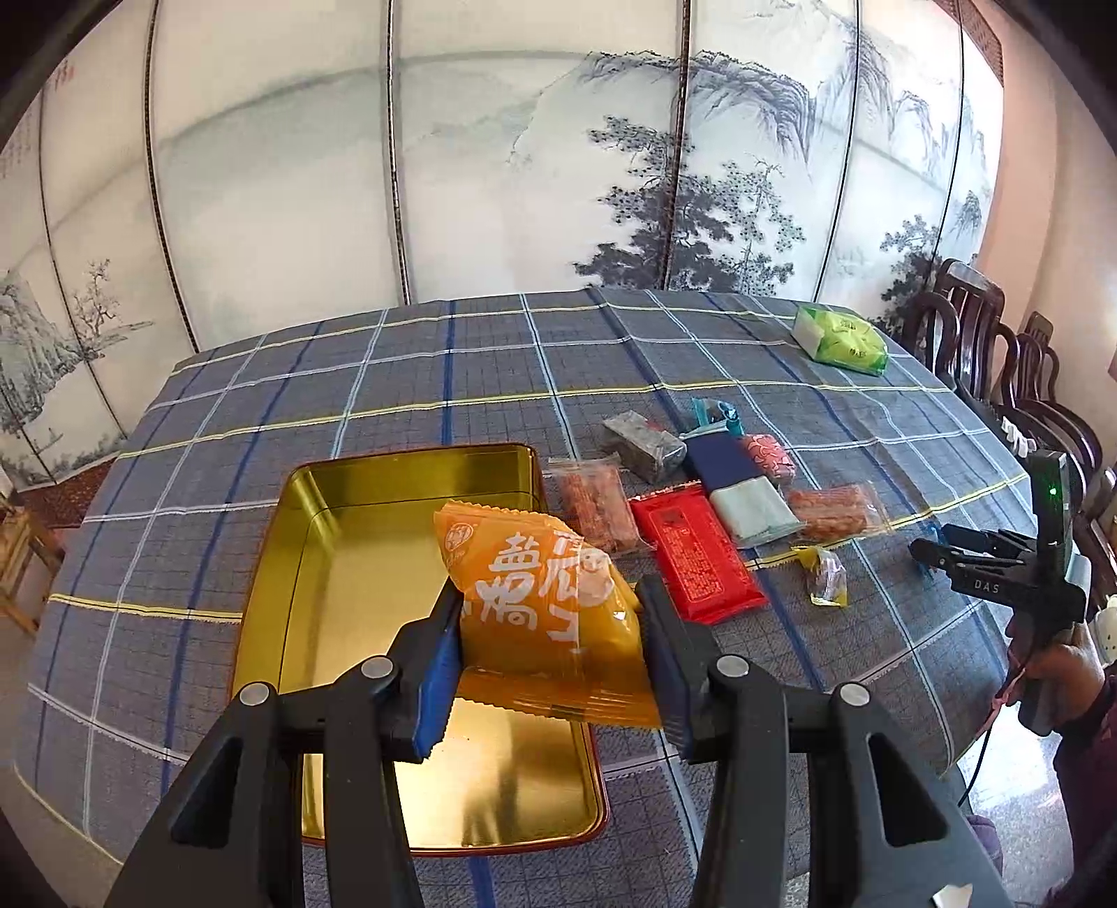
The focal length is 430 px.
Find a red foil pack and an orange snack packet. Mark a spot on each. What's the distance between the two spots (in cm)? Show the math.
Red foil pack: pixel (707, 578), depth ≈ 25.5 cm
Orange snack packet: pixel (549, 612), depth ≈ 9.3 cm
Offset across the image ≈ 10.3 cm
Depth offset = 25.5 − 9.3 = 16.2 cm
Distance = √(offset across the image² + depth offset²) = √(10.3² + 16.2²) = 19.2 cm
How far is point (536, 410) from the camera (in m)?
0.40
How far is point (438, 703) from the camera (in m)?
0.07
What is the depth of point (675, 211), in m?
0.68
